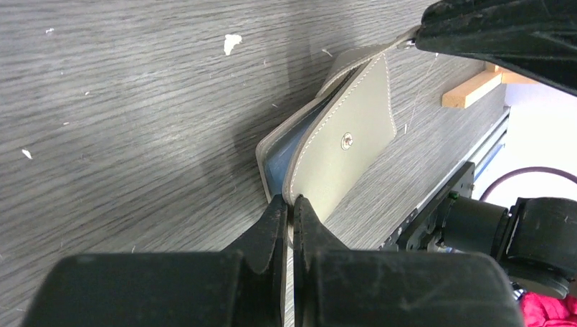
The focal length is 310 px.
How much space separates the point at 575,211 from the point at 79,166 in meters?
0.37

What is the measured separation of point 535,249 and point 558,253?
16 mm

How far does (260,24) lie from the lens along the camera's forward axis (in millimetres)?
141

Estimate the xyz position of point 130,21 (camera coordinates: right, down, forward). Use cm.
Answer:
(-5.3, -4.8, 10.5)

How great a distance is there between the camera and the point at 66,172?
10.1 cm

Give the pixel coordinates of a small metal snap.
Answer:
[346,141]

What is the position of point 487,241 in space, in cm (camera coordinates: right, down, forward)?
(20.5, 8.0, 31.1)

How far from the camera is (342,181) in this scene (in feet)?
0.56

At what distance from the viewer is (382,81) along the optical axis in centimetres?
17.1

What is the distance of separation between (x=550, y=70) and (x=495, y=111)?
434mm

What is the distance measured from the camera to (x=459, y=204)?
343 millimetres

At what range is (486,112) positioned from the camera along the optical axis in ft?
1.46

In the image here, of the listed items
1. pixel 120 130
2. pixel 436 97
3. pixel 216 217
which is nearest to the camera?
pixel 120 130

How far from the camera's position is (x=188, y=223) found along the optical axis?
0.448ft

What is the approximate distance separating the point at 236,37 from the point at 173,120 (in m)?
0.04

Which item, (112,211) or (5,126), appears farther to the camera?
(112,211)

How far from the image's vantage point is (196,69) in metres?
0.12
